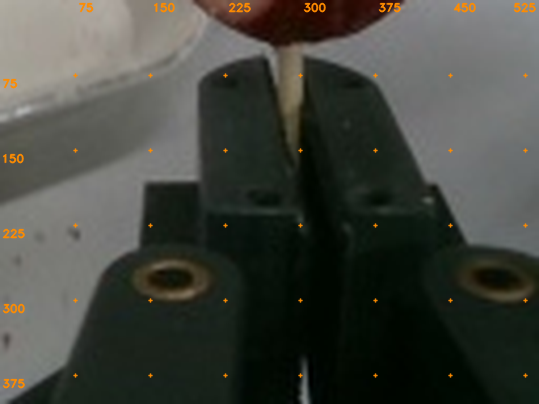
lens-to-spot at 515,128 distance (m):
0.226
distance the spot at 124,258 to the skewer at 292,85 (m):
0.029
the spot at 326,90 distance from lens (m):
0.096
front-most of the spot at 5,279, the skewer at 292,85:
skewer at 292,85
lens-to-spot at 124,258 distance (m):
0.073
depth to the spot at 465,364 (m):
0.064
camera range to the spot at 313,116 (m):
0.092
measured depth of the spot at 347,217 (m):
0.076
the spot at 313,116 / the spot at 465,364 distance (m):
0.035
